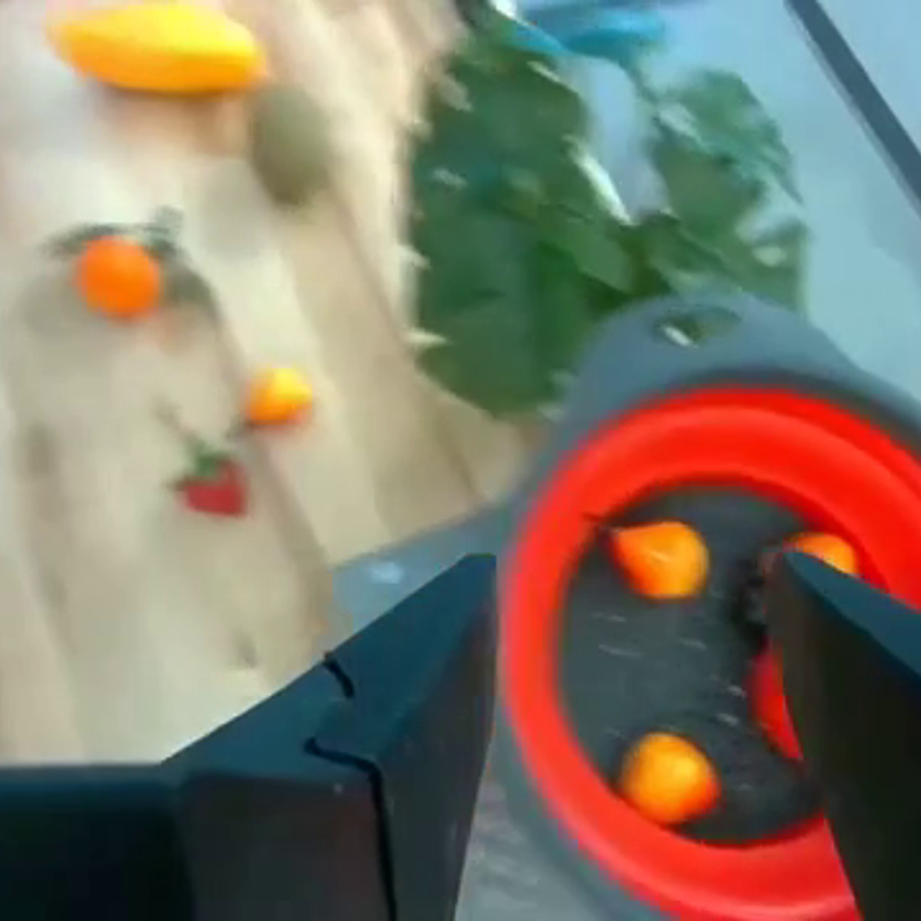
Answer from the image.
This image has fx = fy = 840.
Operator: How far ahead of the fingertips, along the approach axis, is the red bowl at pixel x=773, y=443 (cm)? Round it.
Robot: 21 cm
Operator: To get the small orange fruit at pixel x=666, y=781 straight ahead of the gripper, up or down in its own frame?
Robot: down
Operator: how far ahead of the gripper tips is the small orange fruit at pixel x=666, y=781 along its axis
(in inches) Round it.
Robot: 6 in
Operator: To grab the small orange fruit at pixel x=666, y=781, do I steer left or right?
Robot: right
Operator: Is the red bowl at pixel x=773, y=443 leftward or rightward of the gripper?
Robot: right
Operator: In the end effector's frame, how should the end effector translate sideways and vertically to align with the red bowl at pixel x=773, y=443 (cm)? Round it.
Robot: 7 cm to the right, 5 cm down
